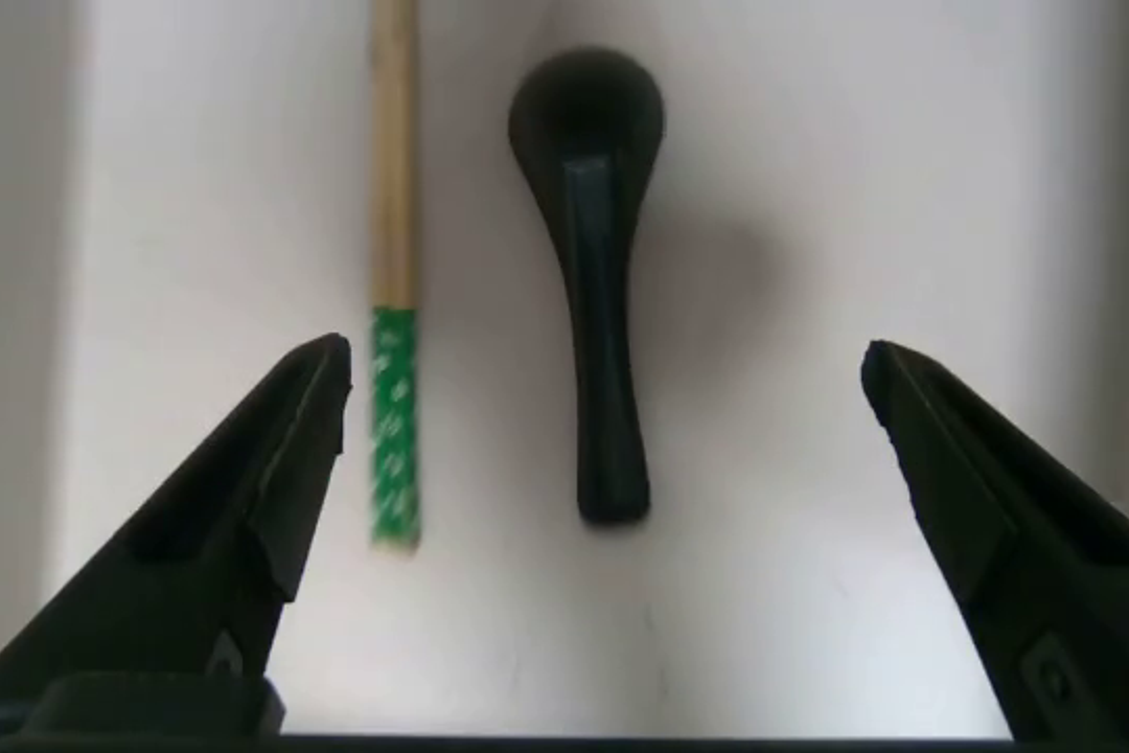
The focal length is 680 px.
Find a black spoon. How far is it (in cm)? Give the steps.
Location: (598, 249)
Opposite edges: (586, 49), (586, 521)
Size in the image = 521 − 49 = 472 px
Actual size ≈ 14.0 cm
Distance from the camera = focal length × actual size ÷ size in the image = 680 × 14.0 ÷ 472 = 20.2 cm
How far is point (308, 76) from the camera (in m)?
0.215
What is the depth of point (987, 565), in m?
0.087
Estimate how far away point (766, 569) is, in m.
0.207
